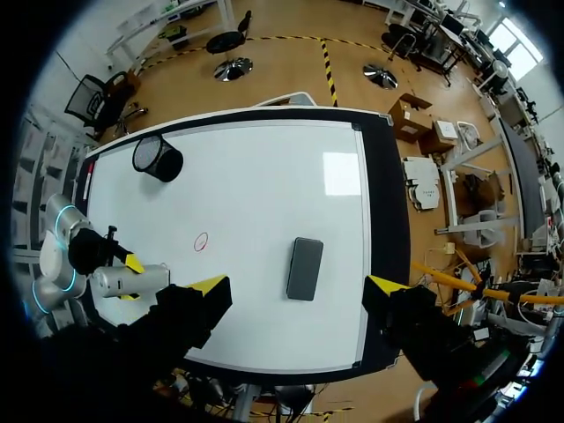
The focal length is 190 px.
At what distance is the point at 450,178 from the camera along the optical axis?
1.085m

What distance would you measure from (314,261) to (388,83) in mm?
1887

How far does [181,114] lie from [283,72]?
979mm

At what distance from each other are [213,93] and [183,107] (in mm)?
304

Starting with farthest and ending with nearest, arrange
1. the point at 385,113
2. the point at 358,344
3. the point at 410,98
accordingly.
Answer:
the point at 385,113
the point at 410,98
the point at 358,344

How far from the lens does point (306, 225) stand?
354mm

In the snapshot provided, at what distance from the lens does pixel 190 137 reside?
1.231ft

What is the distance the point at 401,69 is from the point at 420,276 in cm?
215.8

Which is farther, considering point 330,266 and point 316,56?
point 316,56

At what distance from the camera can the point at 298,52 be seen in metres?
1.355

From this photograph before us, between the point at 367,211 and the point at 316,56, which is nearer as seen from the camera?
the point at 367,211

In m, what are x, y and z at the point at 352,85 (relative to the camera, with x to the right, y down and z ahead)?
(0.527, -1.107, 1.300)

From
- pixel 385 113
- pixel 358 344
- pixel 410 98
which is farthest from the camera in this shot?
pixel 385 113

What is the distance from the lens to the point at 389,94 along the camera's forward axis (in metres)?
1.302

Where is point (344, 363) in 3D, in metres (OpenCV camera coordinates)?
(0.120, 0.357, 0.315)

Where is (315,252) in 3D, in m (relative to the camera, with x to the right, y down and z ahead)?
(0.038, 0.070, 0.312)

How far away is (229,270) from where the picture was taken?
1.117 feet

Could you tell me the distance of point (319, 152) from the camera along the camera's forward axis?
37.5 cm

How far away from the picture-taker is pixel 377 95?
50.89 inches

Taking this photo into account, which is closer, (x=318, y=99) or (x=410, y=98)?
(x=410, y=98)

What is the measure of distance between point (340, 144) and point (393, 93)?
1.588 meters

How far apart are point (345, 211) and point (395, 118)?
1.176m

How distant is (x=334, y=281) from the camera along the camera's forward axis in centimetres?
34.2
